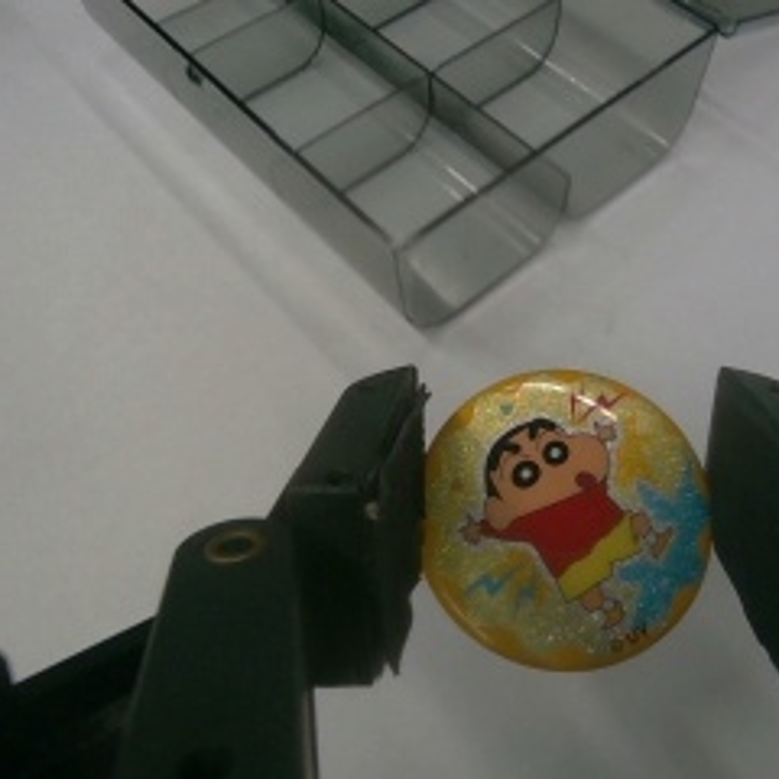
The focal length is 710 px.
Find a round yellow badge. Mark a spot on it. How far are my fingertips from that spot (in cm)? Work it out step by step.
Where the fingertips would meet: pixel (551, 430), depth ~ 11.2 cm
Round yellow badge: pixel (566, 482), depth ~ 8.9 cm
Ahead = object depth - fingertip depth = 8.9 - 11.2 = -2.3 cm
Right of the fingertips ~ 0.0 cm
Down from the fingertips ~ 0.5 cm
Distance = sqrt(ahead**2 + right**2 + down**2) = sqrt((-2.3)**2 + 0.0**2 + 0.5**2) = 2.4 cm
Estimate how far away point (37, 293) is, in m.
0.213
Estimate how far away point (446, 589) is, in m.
0.087
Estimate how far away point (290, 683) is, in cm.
5.2
